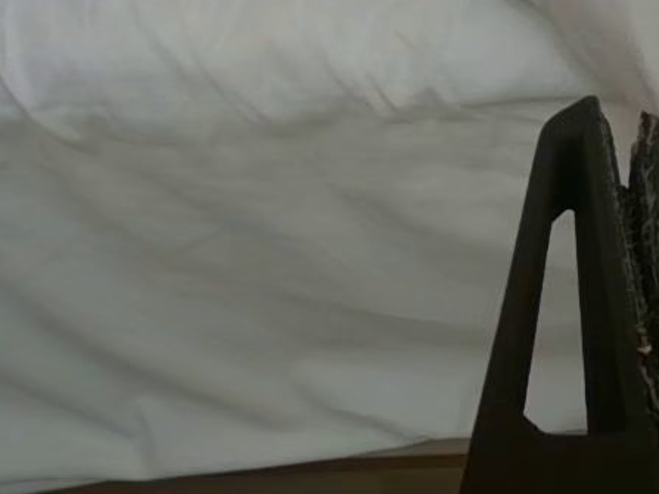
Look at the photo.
Query: How much is the distance from the point at (84, 387) to the point at (552, 12)? Use centimetres. Return JSON.
Result: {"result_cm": 30.3}
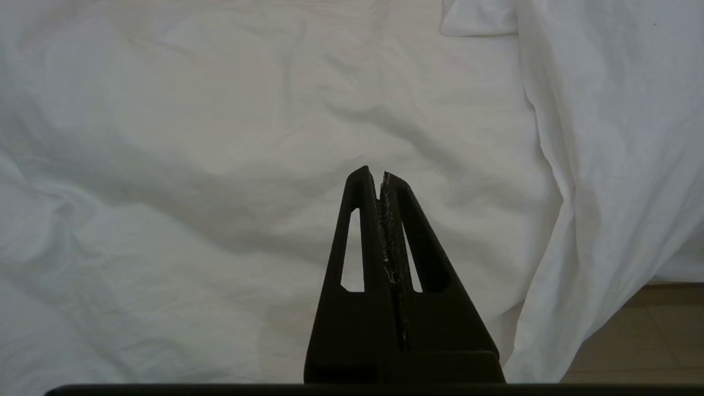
Query: How much is the distance from the wrinkled duvet @ (192, 165) to the point at (504, 243)? Use centimetres. Return JSON.
Result: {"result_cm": 29.1}
